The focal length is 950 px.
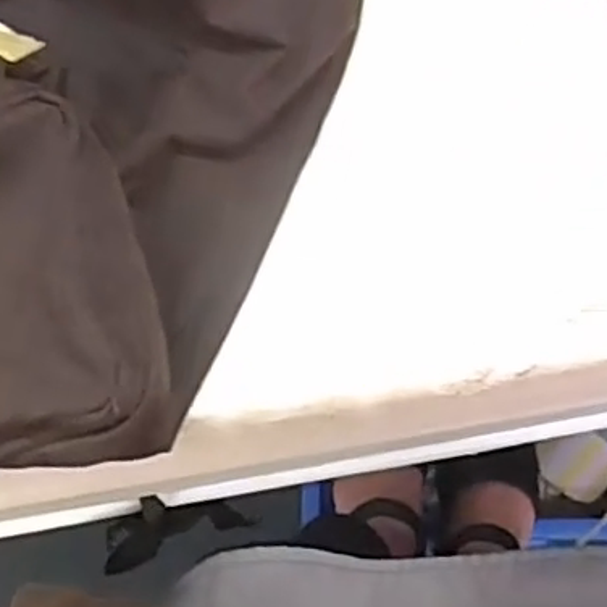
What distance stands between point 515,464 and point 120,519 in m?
0.449

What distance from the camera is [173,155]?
0.329 meters

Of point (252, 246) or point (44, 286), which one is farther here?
point (252, 246)

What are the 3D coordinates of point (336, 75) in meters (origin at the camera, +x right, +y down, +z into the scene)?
(0.013, -0.087, 0.366)

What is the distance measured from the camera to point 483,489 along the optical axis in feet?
2.489

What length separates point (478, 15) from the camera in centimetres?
40.0

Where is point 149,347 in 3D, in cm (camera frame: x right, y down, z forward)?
(-4.5, 1.3, 27.5)

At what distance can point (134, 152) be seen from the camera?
324 mm

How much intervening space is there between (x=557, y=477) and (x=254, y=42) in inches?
24.78

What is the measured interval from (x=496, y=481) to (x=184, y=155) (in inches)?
20.53

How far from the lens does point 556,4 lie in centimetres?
39.2

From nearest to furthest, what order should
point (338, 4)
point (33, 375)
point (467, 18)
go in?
point (33, 375)
point (338, 4)
point (467, 18)

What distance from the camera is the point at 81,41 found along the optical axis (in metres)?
0.358

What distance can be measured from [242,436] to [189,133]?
0.346 feet

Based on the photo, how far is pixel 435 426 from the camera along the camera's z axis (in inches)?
13.47

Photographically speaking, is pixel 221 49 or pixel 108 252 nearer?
pixel 108 252

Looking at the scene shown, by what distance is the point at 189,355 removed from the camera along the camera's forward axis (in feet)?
0.993

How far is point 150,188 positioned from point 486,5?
173 mm

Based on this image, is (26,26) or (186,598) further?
(186,598)

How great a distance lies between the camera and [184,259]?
0.312 meters

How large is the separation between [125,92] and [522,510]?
1.734ft

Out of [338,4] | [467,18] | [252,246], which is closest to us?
[252,246]

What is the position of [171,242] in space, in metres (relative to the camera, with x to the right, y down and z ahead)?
(-0.043, -0.020, 0.314)
